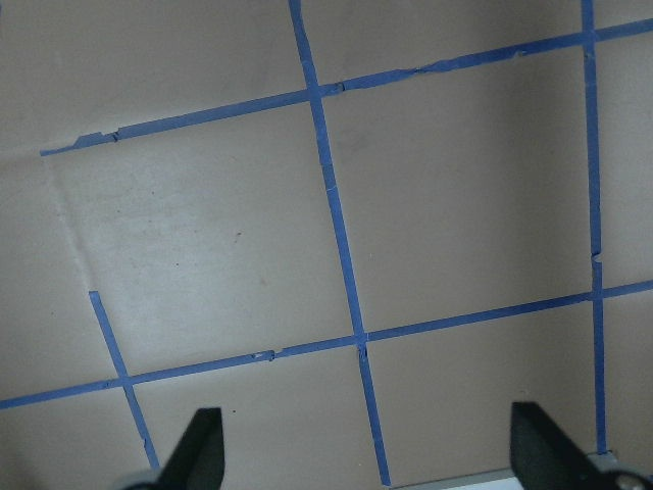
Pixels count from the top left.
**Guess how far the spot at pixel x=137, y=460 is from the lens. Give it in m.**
approx. 0.518 meters

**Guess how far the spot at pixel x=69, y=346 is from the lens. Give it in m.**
approx. 0.476 meters

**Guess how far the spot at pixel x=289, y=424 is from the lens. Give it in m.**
approx. 0.507 meters

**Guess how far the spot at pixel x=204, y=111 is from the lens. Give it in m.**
approx. 0.413 meters

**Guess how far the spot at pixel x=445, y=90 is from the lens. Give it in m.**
approx. 0.411 meters

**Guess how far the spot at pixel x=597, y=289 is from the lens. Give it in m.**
approx. 0.467 meters

